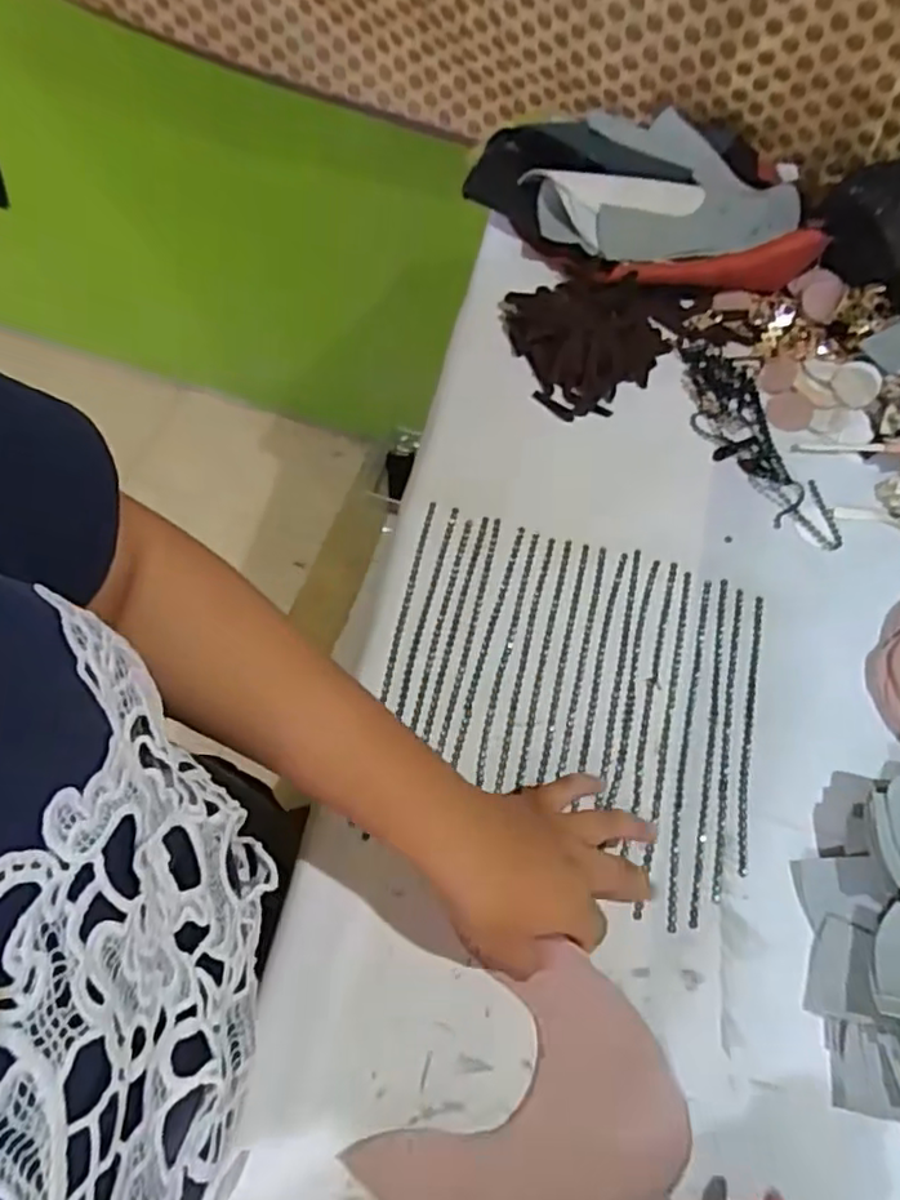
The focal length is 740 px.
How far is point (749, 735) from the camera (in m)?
0.491
